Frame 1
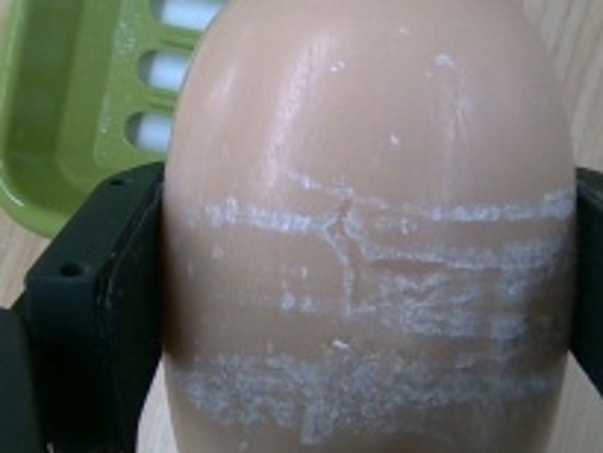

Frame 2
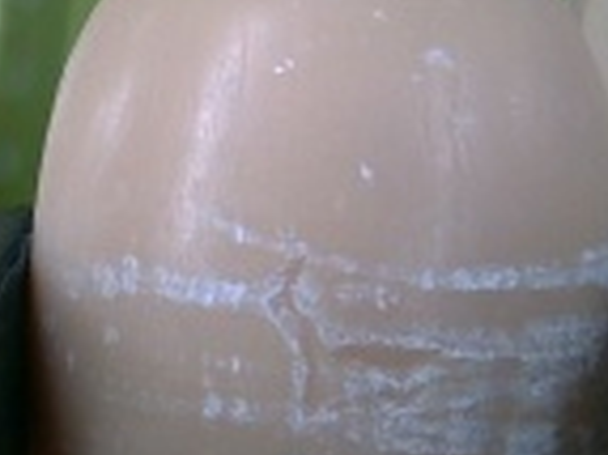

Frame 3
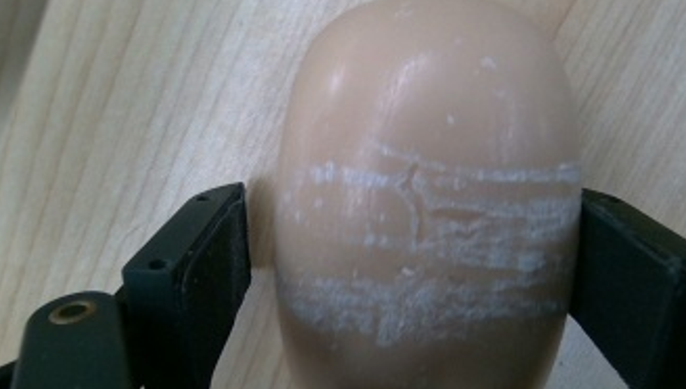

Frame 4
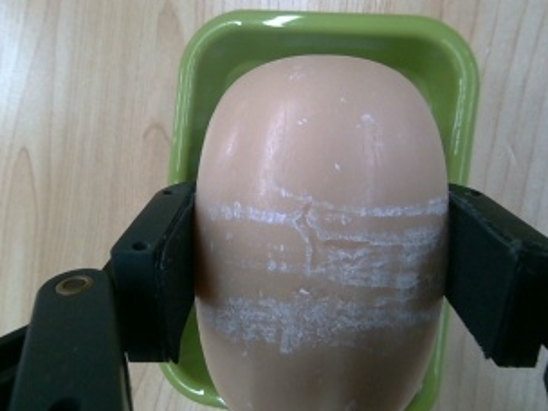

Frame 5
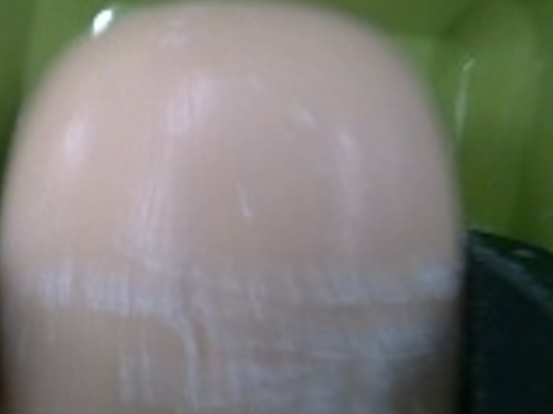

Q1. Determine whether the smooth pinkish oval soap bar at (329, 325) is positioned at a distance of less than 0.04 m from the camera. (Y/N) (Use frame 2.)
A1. N

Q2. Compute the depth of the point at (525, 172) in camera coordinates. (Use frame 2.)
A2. 0.075 m

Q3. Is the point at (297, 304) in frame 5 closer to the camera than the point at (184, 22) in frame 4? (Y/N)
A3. Y

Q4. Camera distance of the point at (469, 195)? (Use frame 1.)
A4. 0.072 m

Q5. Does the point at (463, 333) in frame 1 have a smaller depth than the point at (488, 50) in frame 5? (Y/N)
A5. Y

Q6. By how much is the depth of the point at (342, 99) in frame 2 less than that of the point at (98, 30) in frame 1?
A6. 0.097 m

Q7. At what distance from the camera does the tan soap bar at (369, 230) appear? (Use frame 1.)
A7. 0.071 m

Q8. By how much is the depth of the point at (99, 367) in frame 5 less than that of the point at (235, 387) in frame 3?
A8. 0.043 m

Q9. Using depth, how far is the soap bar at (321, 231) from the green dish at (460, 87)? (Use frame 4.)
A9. 0.071 m

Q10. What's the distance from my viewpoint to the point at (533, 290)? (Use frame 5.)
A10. 0.079 m

